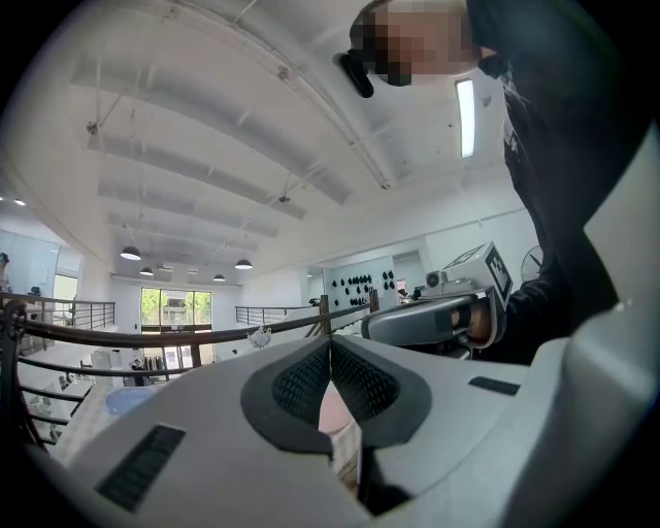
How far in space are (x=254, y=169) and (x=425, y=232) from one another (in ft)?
11.910

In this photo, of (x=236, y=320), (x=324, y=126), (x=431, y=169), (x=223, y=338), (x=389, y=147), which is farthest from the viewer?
(x=236, y=320)

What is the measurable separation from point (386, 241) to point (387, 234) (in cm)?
15.8

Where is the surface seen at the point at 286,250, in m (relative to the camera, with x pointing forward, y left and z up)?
(5.128, 1.425, 0.345)

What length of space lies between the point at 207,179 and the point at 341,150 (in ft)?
9.131

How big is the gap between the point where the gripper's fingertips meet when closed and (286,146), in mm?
3085

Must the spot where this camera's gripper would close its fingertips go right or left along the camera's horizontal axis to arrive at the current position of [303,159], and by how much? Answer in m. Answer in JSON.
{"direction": "left", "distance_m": 0.478}

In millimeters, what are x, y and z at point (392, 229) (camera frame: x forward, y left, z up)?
(3112, -1340, 650)

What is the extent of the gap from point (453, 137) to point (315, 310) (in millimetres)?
4612

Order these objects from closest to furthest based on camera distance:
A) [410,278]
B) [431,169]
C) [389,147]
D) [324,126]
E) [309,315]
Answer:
[324,126] < [389,147] < [431,169] < [309,315] < [410,278]

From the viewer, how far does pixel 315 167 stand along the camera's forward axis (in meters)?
2.800

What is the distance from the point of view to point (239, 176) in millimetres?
2883

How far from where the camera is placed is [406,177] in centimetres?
293.1

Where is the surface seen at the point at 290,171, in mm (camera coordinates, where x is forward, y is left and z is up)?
(2656, 717, 1665)

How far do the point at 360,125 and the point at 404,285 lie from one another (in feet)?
16.883

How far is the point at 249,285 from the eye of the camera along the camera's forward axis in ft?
21.848

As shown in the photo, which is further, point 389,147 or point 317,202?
point 317,202

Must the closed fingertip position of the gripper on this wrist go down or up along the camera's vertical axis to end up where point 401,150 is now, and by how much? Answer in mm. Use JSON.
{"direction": "up", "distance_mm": 2010}

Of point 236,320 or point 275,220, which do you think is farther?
point 236,320

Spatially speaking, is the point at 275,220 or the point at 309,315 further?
the point at 275,220

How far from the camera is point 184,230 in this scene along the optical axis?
4.007 metres

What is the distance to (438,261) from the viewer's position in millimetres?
2631

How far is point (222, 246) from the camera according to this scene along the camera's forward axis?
5030 mm

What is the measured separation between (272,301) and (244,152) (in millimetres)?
4806

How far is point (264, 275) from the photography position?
19.607 ft

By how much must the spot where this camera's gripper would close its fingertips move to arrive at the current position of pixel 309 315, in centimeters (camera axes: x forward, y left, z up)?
(350.8, 45.8, -126.6)

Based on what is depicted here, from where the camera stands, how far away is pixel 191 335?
74.6cm
